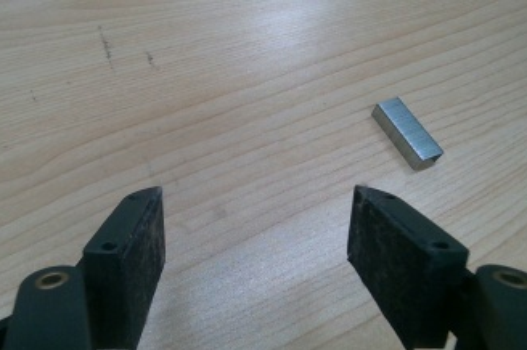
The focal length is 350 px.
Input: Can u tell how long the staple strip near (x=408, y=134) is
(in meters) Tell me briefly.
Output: I'd say 0.038m.
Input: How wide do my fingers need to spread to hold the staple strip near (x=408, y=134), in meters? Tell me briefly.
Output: Approximately 0.016m.
